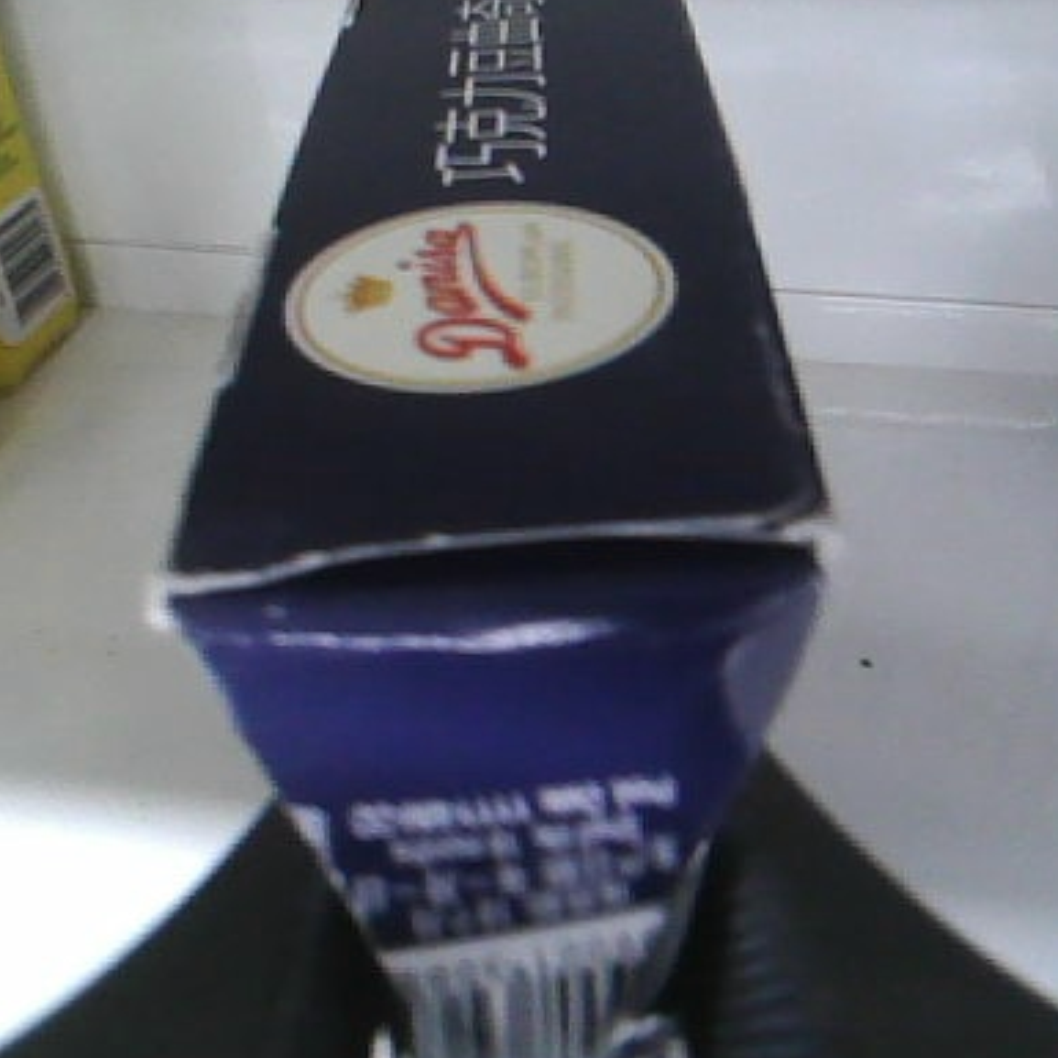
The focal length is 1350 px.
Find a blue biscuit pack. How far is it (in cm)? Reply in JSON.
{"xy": [490, 583], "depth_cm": 6.6}
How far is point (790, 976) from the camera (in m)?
0.080
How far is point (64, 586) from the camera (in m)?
0.273
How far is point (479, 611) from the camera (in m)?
0.066
